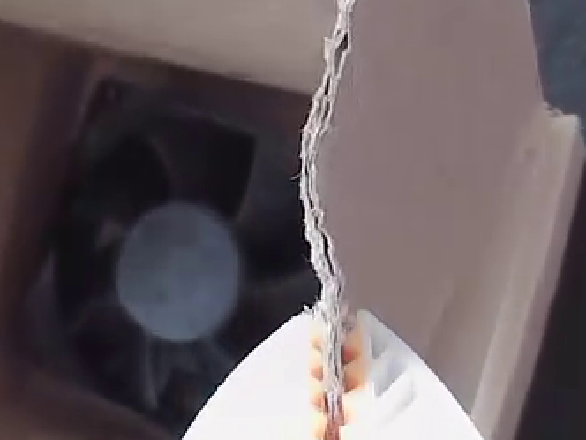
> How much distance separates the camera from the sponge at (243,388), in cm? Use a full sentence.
I'd need a view that shows the sponge, and this one doesn't.
> How far from the camera would you say the point at (131,437) is, in cm? Tell me briefly.
The camera is 30.2 cm from the point at (131,437).
> How far is the point at (202,318) from me, looking through this camera, in cm? Tell me briefly.
Its depth is about 28.7 cm.
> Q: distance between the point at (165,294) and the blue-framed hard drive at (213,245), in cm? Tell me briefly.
I can't see the blue-framed hard drive here.
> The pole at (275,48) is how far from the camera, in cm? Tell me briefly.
I can't tell, because I don't see any pole.
> Is a fan in the frame?
Yes
